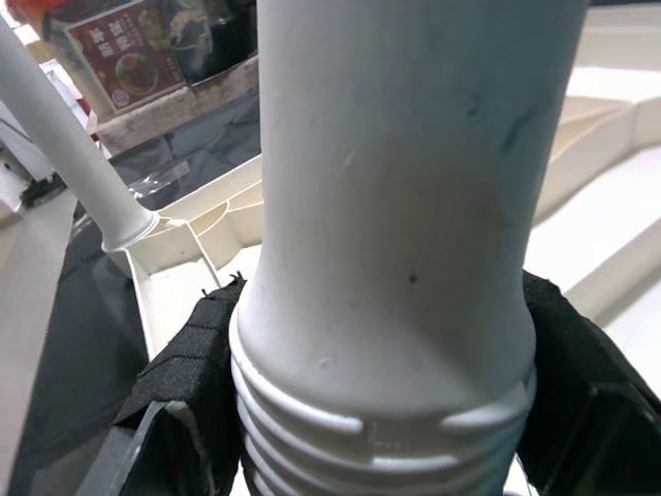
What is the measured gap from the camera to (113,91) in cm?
93.3

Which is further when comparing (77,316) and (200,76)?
(200,76)

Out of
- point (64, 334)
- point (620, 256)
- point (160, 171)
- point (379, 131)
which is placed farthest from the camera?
point (160, 171)

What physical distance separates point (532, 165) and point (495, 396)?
3.2 cm

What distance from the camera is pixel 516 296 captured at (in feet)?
0.20

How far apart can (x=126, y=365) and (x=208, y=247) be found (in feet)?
0.34

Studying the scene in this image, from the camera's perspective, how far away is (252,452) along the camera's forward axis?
0.07 meters

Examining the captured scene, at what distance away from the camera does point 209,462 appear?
0.06m

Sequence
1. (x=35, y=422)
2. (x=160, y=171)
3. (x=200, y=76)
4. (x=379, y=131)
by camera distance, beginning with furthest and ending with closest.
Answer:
1. (x=200, y=76)
2. (x=160, y=171)
3. (x=35, y=422)
4. (x=379, y=131)

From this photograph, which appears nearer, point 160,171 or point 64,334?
point 64,334

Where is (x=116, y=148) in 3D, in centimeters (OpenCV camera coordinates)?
(-50.0, -23.3, 94.8)

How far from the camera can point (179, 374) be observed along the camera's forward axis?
0.206ft

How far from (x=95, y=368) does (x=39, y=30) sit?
90.1cm

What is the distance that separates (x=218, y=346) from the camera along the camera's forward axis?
6.9 centimetres

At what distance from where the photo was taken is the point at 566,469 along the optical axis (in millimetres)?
63

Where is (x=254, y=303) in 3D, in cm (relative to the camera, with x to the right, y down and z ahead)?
(-1.2, 0.8, 6.3)

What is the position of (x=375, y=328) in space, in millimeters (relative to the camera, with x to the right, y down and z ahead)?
(5, 10, 55)

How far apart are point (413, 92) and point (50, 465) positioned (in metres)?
0.30

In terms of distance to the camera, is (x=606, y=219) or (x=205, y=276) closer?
(x=606, y=219)

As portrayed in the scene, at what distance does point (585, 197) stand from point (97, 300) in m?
0.39

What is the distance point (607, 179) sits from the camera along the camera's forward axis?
24.8 cm

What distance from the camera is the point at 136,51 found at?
2.986ft

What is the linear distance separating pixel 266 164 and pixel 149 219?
0.34 metres
